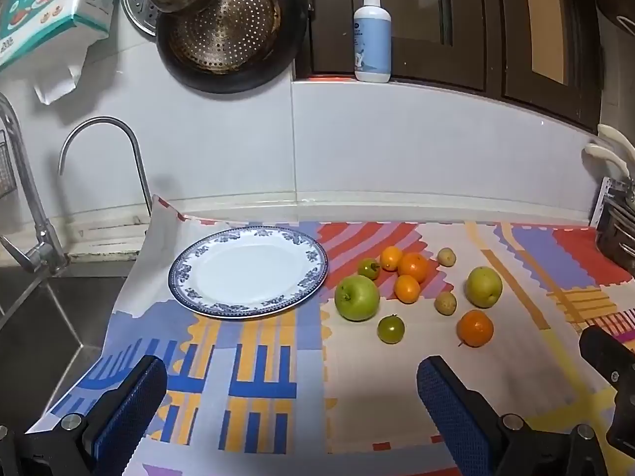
Q: Which way across the photo must the green apple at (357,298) be dragged so that it reaches the orange fruit at (474,327)? Answer right or left.
A: Right.
Q: Vertically in the frame, which direction is the orange fruit at (474,327) from the curved faucet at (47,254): down or up?
A: Down.
Q: Is the orange fruit at (474,327) found to the left or right of the curved faucet in this wrist-cam image?
A: Right.
Q: Judging by depth from the camera, is the curved faucet farther or closer than the green apple?
A: Farther.
Q: i want the green apple at (357,298) where the blue-and-white plate at (250,271) is. how far left/right, up/down and forward/back in camera terms? (in metres) Round it.
A: 0.13 m to the left, 0.03 m up, 0.11 m forward.
Q: With respect to the curved faucet, where is the orange fruit at (474,327) in depth from the camera: farther or closer?
A: Closer.
Q: Given a 0.09 m finger opening, is the green apple too wide?
A: No.
